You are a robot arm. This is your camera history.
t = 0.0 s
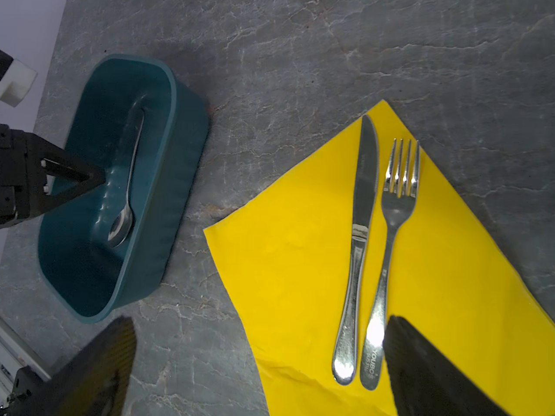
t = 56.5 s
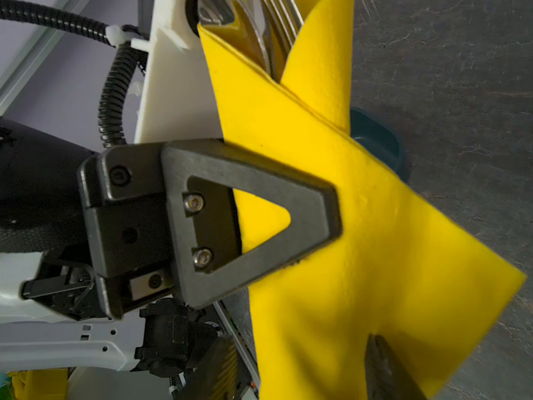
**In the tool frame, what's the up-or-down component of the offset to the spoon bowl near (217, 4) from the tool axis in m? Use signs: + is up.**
+0.091

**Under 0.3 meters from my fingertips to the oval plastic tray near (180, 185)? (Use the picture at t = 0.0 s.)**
yes

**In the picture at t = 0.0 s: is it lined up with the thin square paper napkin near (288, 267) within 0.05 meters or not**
no

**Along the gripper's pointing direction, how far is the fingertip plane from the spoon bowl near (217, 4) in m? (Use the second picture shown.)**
0.070

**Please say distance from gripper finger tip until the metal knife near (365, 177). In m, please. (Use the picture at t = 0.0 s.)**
0.166

